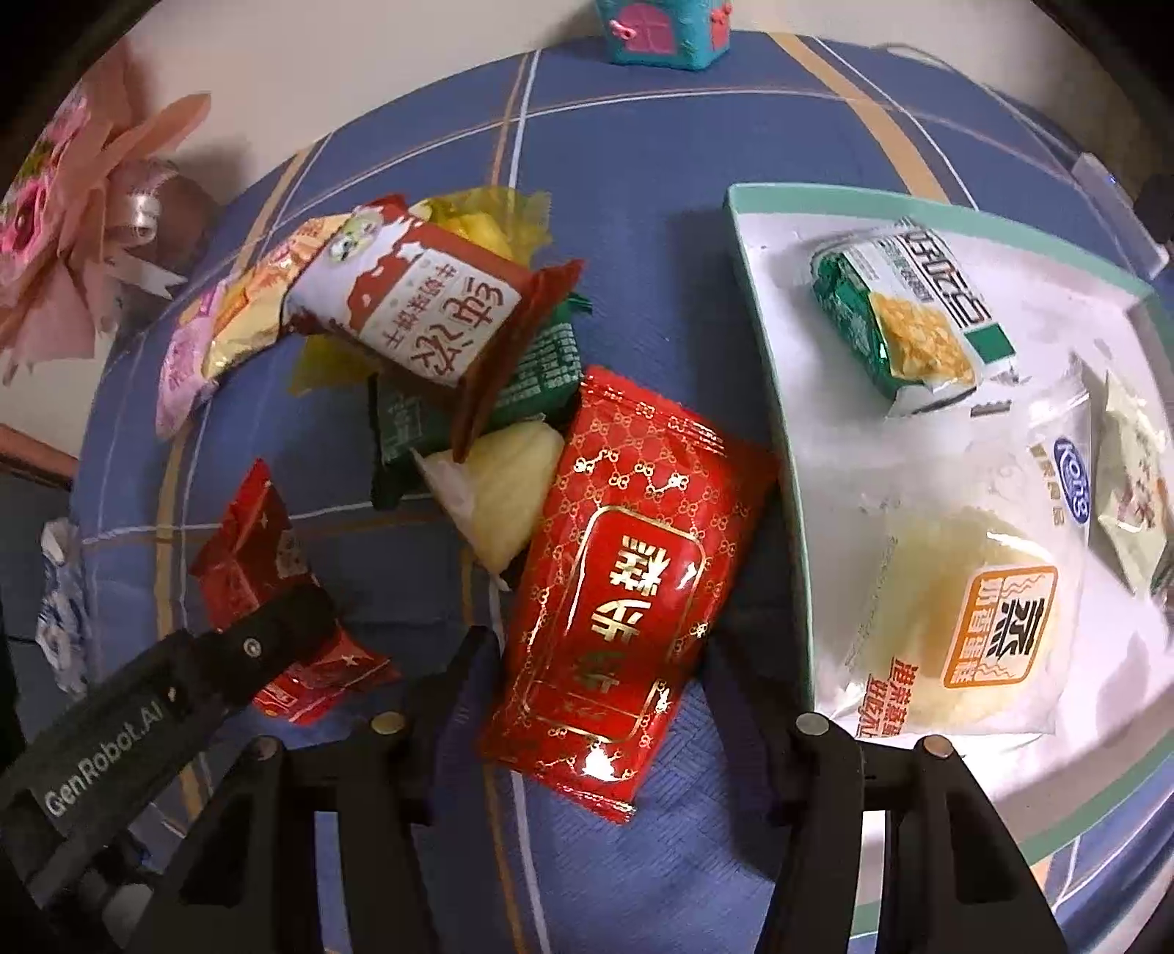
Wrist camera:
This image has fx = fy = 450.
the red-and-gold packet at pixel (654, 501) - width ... 1.9 inches
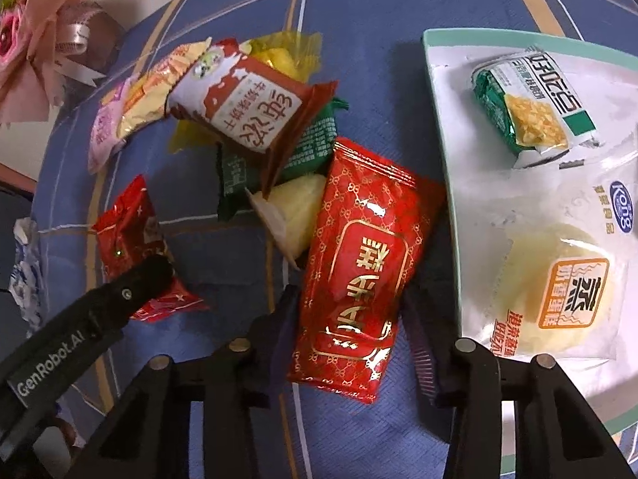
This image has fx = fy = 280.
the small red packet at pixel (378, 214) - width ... 1.7 inches
